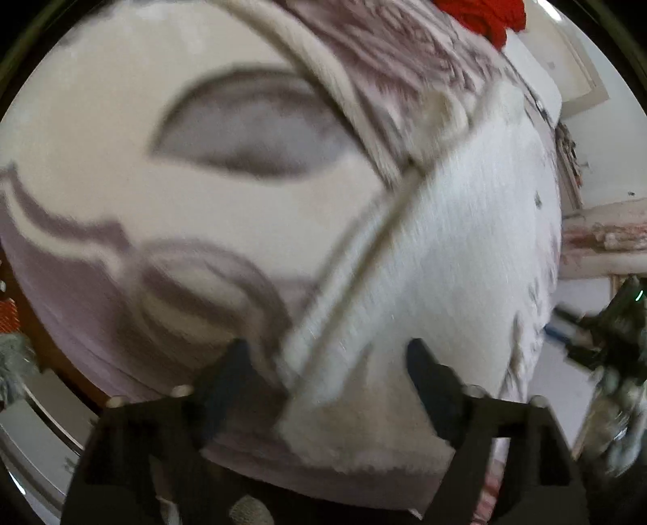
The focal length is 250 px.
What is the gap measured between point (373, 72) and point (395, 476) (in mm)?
467

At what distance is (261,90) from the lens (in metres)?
0.172

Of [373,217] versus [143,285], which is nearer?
[143,285]

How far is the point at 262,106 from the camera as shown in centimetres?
17.3

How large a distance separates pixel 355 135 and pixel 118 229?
0.215m

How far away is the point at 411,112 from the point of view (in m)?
0.238

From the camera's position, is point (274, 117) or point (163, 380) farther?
point (274, 117)

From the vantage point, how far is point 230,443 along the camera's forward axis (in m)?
0.163

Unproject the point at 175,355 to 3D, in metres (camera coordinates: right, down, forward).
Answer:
(-0.106, 0.058, 0.151)

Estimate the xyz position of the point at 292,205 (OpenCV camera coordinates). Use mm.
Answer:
(-23, -53, 183)

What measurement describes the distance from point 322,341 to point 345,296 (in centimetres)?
3.8

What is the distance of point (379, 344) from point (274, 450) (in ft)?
0.429

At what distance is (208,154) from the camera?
6.29 inches

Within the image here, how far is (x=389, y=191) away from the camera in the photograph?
0.211 meters

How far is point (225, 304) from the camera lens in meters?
0.163

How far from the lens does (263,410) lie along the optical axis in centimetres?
17.4

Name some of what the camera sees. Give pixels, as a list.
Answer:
- fluffy white garment (445, 250)
- red garment (485, 16)
